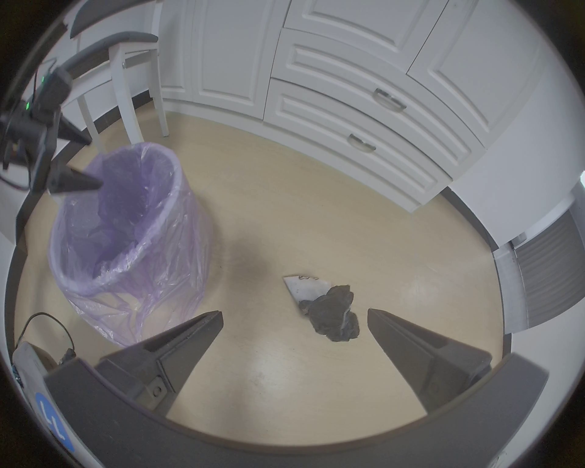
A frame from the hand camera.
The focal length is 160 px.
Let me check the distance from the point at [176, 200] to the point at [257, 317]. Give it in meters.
0.288
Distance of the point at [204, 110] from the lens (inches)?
23.1
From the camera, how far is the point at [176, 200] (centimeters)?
14.4
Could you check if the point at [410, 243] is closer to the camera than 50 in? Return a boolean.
True
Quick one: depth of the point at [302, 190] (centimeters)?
53.9
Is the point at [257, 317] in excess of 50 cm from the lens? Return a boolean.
False
